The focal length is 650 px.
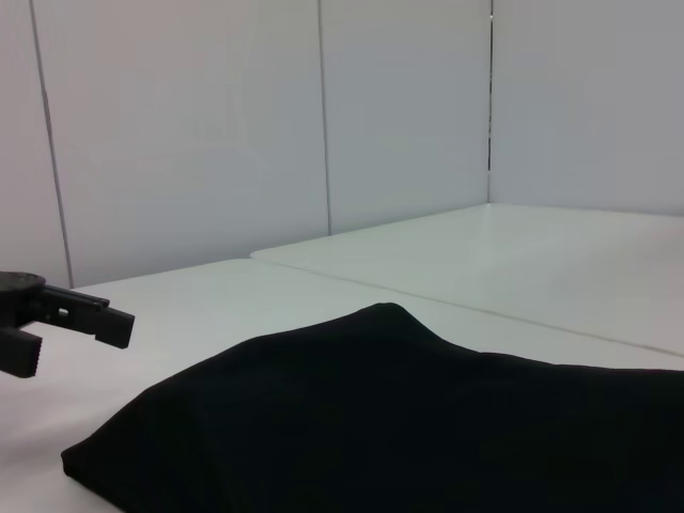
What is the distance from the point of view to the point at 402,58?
109.1cm

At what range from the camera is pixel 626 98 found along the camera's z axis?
1064 mm

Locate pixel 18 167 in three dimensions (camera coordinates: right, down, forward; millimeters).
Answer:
(-383, -105, 759)

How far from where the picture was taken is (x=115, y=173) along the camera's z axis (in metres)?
0.828

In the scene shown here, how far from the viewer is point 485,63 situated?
1.221 meters

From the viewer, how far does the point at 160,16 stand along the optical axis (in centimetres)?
82.8

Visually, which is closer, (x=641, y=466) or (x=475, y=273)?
(x=641, y=466)

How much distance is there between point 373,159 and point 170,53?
1.249ft

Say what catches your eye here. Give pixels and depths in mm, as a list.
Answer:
- shirt [428,418]: 382 mm

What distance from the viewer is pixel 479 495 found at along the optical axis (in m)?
0.307

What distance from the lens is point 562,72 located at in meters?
1.133

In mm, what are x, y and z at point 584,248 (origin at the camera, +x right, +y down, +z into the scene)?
(311, -12, 860)

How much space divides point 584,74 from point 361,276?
0.619m

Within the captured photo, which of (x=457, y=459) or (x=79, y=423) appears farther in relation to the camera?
(x=79, y=423)

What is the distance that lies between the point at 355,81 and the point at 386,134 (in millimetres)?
108

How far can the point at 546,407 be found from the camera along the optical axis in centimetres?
38.9

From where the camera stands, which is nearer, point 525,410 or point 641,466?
point 641,466

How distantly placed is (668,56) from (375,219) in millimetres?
520
